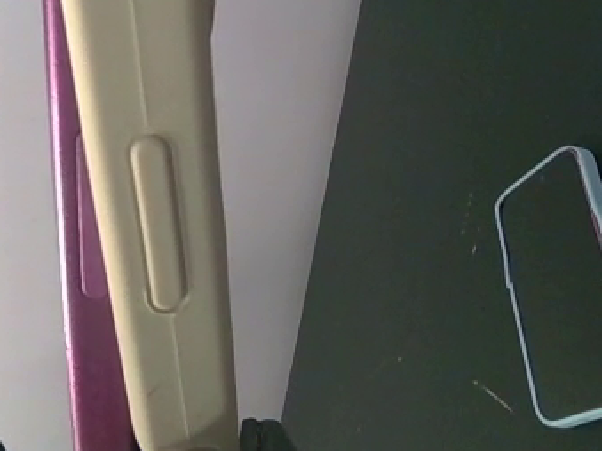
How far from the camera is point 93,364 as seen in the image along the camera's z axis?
0.248ft

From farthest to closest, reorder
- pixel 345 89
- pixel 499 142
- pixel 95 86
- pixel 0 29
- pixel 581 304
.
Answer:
pixel 345 89, pixel 0 29, pixel 499 142, pixel 581 304, pixel 95 86

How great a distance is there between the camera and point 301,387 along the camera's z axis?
731 mm

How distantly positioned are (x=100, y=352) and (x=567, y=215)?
0.39 metres

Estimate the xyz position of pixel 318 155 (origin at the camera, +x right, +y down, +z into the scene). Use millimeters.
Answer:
(18, -79, 793)

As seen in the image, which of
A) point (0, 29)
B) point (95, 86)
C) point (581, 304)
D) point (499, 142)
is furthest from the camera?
point (0, 29)

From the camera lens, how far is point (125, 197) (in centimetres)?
5.9

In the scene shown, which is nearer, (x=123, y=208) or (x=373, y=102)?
(x=123, y=208)

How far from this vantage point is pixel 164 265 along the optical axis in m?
0.06

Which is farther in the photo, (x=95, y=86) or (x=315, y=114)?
(x=315, y=114)

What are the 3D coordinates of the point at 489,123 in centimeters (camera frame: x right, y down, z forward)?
(13.4, -7.4, 52.3)

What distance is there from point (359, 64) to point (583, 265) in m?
0.41

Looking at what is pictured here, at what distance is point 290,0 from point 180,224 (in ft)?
2.52

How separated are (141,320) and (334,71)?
75.8 cm

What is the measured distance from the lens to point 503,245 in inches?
18.24

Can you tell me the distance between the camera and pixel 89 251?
0.240ft

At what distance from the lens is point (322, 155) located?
794 mm

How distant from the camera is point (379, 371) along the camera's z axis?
599mm

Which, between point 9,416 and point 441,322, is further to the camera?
point 9,416

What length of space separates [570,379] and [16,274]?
53.7cm

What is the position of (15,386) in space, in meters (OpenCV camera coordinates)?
(-0.303, 0.171, 0.705)

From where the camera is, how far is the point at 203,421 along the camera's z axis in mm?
70

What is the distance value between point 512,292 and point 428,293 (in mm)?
110
